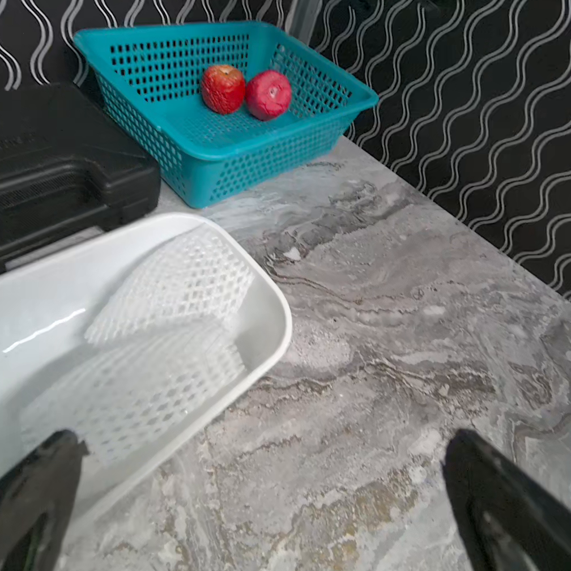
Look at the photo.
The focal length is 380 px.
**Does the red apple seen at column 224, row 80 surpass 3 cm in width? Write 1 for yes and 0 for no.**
1

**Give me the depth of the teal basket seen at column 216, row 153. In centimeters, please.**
Approx. 37 cm

